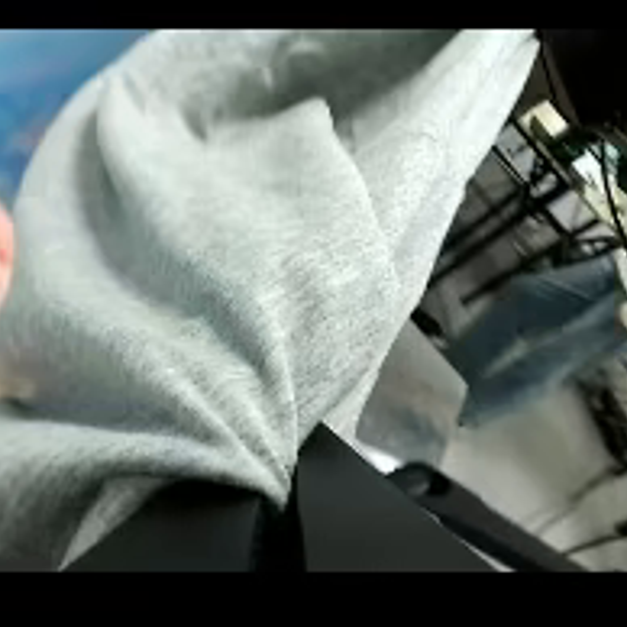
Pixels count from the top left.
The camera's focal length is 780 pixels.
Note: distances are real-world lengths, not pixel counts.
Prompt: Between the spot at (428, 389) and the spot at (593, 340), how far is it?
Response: approx. 110.2cm

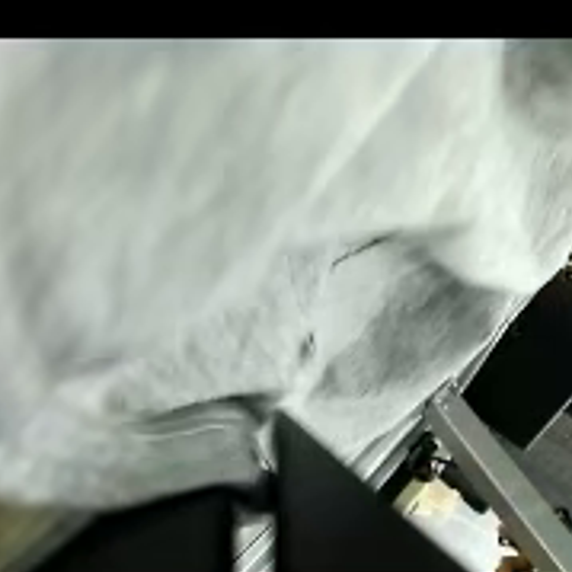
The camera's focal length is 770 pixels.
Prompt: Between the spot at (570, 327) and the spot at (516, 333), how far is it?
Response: approx. 4.1cm

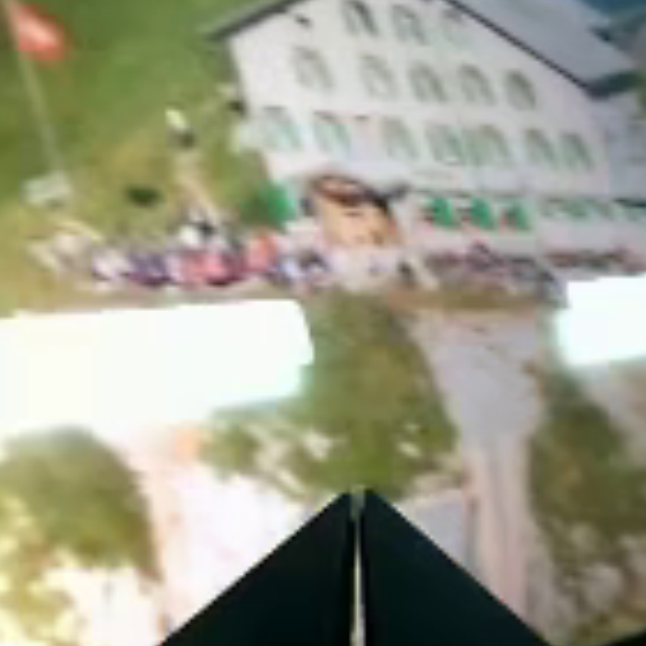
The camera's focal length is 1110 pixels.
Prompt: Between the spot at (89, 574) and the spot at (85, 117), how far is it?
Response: approx. 17.5cm

